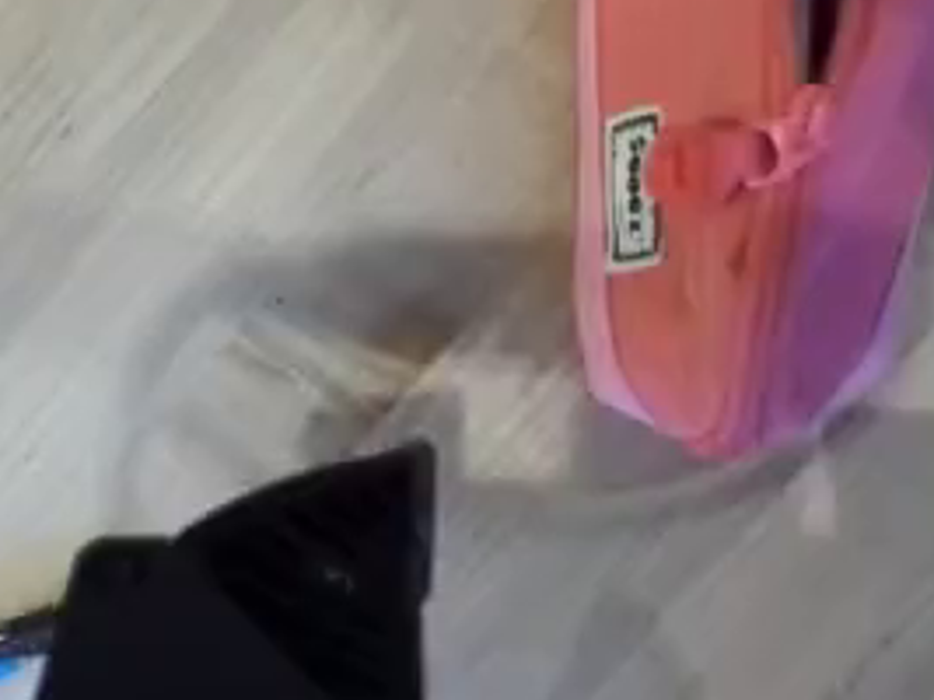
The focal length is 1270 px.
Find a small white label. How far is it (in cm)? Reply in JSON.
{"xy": [634, 218], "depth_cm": 29.2}
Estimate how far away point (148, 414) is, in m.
0.35
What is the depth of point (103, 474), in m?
0.35
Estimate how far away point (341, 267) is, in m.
0.34
